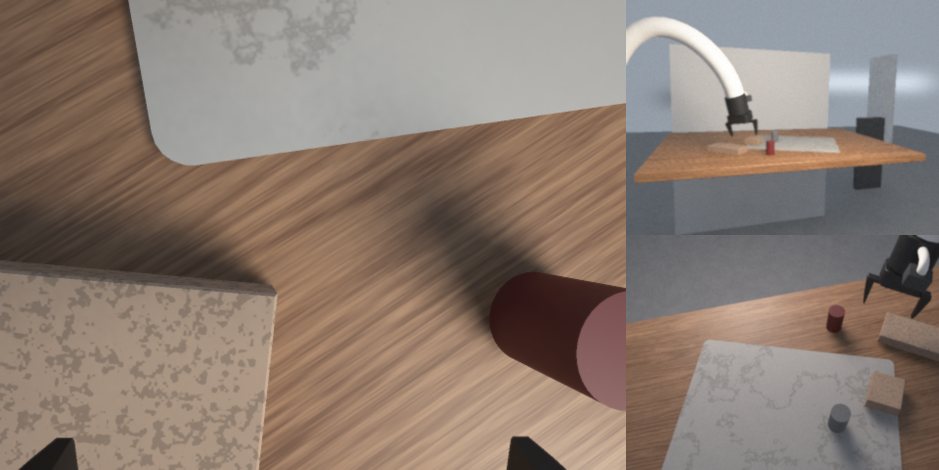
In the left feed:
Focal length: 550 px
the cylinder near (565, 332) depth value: 5.8 in.
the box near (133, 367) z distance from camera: 5.9 in.
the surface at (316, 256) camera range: 7.1 in.
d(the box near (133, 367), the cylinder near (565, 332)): 4.6 in.
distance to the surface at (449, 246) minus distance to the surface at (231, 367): 1.3 in.
